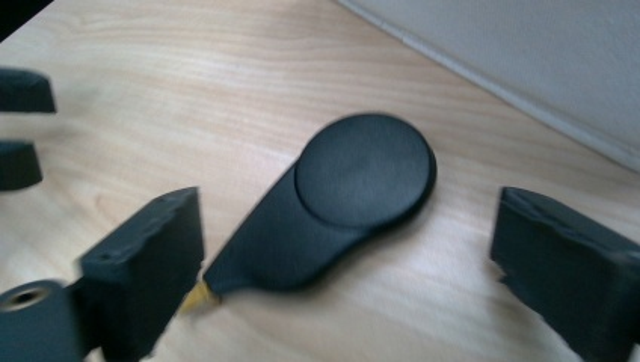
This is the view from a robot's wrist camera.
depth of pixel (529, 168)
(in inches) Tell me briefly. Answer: Looks like 4.5 inches.
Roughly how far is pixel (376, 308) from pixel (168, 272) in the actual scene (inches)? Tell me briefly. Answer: Roughly 2.5 inches.
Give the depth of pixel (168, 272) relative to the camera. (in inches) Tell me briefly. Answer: Looks like 2.7 inches.
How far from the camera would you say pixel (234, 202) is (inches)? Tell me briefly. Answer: 5.5 inches, roughly.
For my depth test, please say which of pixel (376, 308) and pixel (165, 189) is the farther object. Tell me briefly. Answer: Pixel (165, 189) lies farther out.
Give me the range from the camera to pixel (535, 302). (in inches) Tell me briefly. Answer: Close to 2.9 inches.
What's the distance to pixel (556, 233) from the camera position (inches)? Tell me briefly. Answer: 2.6 inches or so.
